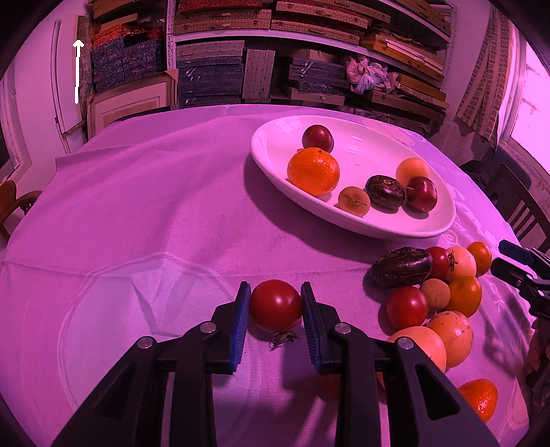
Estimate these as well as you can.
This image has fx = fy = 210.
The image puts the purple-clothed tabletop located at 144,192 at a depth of twenty centimetres.
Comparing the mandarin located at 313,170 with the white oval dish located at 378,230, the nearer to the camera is the white oval dish.
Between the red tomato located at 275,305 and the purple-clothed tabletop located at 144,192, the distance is nineteen centimetres.
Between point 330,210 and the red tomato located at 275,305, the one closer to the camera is the red tomato located at 275,305.
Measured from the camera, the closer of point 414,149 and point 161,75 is point 414,149.
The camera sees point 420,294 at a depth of eleven centimetres.
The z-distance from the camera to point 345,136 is thirty centimetres.
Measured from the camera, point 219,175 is twenty-two centimetres away.
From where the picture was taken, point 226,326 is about eight centimetres away.
